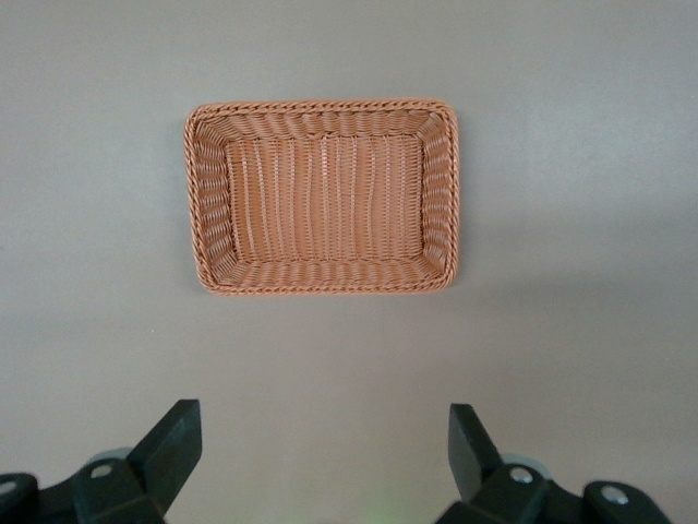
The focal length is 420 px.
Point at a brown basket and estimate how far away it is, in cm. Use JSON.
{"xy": [207, 197], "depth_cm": 56.4}
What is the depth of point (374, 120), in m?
0.551
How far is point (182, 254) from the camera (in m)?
0.618
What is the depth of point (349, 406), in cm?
65.6
